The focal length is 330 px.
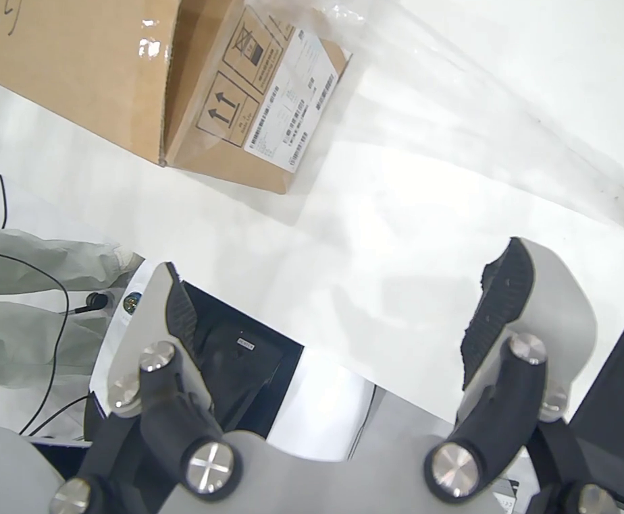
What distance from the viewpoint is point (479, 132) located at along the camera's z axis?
0.264m

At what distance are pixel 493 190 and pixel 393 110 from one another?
0.118 metres

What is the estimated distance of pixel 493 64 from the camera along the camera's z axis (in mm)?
255

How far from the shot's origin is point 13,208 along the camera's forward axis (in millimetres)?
1336

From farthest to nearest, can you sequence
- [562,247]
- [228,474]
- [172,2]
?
1. [562,247]
2. [172,2]
3. [228,474]

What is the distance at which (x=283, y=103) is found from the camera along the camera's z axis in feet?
0.803

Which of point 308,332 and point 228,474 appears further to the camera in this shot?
point 308,332

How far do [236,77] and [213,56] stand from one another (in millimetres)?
22

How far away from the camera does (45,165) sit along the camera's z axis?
1.448ft

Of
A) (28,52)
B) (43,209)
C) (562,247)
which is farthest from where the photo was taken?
(43,209)

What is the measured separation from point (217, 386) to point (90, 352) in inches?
14.89

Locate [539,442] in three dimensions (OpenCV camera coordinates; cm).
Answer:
(5.4, 4.5, 7.0)

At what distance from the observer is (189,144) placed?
182 millimetres

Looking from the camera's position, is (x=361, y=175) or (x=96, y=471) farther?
(x=361, y=175)

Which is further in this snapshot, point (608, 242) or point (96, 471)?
point (608, 242)

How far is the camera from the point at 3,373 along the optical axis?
0.686 m

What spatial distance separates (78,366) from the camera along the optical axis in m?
0.818

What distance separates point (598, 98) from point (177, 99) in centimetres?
31.6

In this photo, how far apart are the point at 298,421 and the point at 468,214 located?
19.99 inches

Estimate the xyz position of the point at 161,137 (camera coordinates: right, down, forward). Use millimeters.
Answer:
(-77, -61, 170)

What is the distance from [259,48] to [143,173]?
259 mm

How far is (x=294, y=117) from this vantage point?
26.8 centimetres

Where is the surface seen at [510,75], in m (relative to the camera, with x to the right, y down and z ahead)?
(0.170, -0.158, 0.250)
